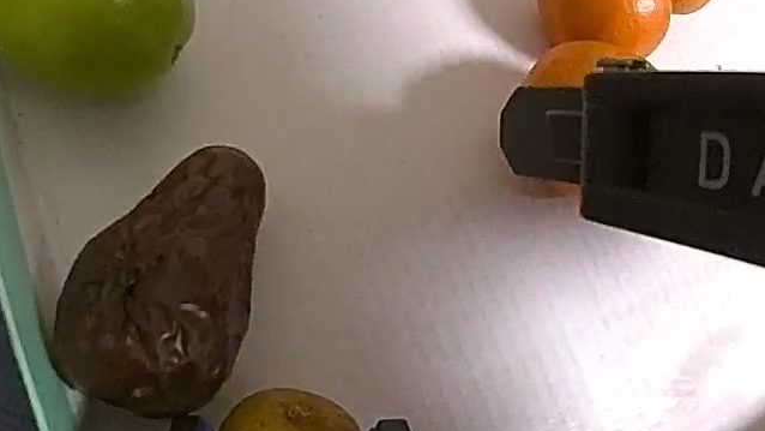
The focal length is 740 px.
<question>Is the dark wrinkled fruit at x=150, y=317's width under 1.7 cm?</question>
<answer>No.</answer>
<question>what's the real distance the green fruit at x=77, y=3 to the dark wrinkled fruit at x=150, y=317
Answer in centimetres. Answer in a sentence.</question>
<answer>My estimate is 6.3 cm.</answer>
